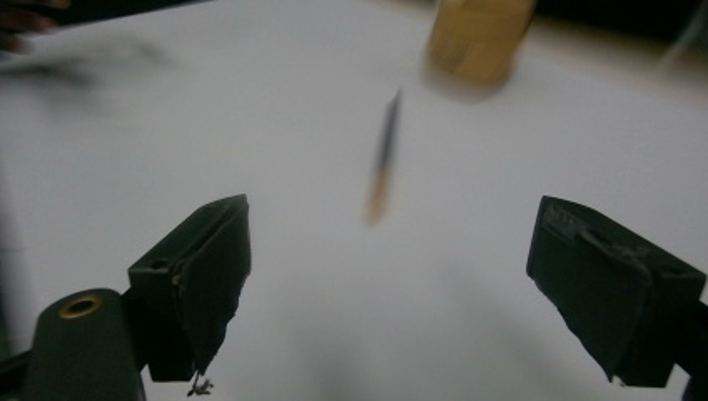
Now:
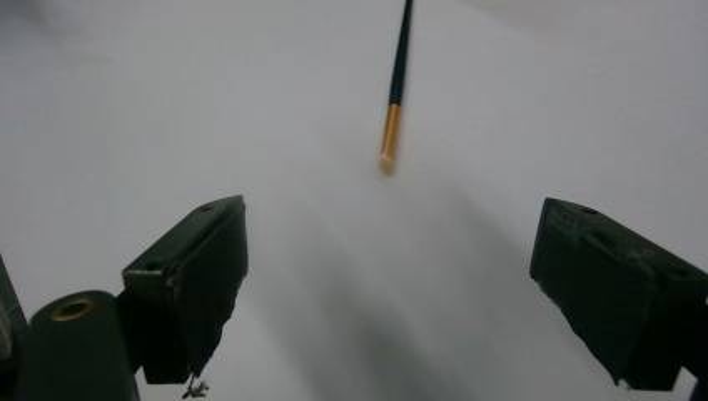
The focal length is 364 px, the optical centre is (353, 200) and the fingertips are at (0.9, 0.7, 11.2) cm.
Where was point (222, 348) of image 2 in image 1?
[226, 346]
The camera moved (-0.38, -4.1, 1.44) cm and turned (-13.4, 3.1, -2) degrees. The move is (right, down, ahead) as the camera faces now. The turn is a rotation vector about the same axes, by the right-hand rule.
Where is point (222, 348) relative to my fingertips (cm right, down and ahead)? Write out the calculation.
Same point in image 1: (226, 346)
Lens distortion: small
Corrected for the turn = (226, 346) rotated by (13.4, -3.1, 2) degrees = (209, 251)
Disparity in y = 251 - 348 = -97 px
Pixels from centre = 251 - 200 = 51 px
Depth = (focal length * move down - pixels from centre * move ahead) / disparity = (364 * (-4.1) - 51 * 1.44) / (-97) = (-1492.4 - 73.44) / (-97) = -1565.84 / (-97) = 16.1 cm
Right of the camera = (x - centre x) * depth / focal length = (222 - 353) * 16.1 / 364 = -5.8 cm
Down from the camera = (y - centre y) * depth / focal length = (348 - 200) * 16.1 / 364 = 6.5 cm
From the fingertips = (right, down, depth) - fingertips = (-5.8, 6.5, 16.1) - (0.9, 0.7, 11.2) = (-6.7, 5.8, 4.9) cm
Between the fingers? no
